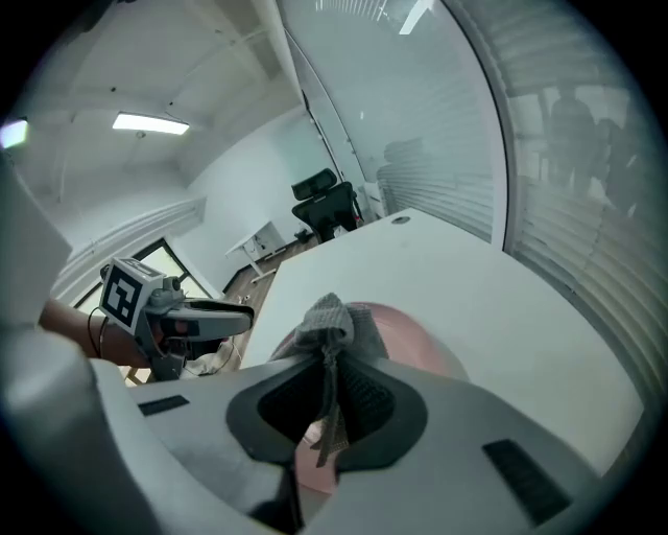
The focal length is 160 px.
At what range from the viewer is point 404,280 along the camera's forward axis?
29.4cm

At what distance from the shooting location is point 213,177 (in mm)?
2392

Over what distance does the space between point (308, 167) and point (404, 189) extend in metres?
2.560

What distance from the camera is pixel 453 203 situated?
1.097ft

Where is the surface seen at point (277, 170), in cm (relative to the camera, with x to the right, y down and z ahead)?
(-102.2, -181.0, 249.5)

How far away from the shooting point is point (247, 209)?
2.794m

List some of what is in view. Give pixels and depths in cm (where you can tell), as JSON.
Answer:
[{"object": "cloth", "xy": [329, 319]}, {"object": "plate", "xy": [418, 344], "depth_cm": 16.6}, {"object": "chair", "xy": [326, 206], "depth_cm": 123.5}, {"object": "table", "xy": [449, 262], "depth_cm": 27.1}]

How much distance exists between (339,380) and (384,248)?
1.239ft

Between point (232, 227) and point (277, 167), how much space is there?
153.6 cm

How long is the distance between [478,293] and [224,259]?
4070 mm

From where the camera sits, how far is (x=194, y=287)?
2489 mm

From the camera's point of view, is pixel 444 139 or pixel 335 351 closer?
pixel 335 351

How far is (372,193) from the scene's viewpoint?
3.294 feet

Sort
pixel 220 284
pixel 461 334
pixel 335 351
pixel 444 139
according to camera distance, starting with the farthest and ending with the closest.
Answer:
pixel 220 284, pixel 444 139, pixel 461 334, pixel 335 351

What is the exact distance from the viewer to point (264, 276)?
2606 mm

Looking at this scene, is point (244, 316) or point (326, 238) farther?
point (326, 238)

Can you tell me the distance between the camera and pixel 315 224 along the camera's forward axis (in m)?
1.398

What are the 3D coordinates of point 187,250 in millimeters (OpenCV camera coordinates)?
(-2863, -401, 2427)
